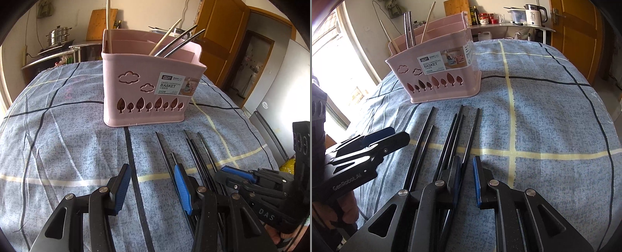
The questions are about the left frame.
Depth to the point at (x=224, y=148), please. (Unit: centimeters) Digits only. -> 19.1
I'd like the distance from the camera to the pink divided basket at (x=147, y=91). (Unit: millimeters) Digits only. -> 153
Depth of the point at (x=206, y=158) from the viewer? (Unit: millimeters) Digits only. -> 169
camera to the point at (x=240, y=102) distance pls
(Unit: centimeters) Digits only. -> 250.5
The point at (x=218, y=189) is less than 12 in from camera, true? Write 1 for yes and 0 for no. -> 1
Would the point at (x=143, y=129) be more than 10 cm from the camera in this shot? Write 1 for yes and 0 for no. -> 1
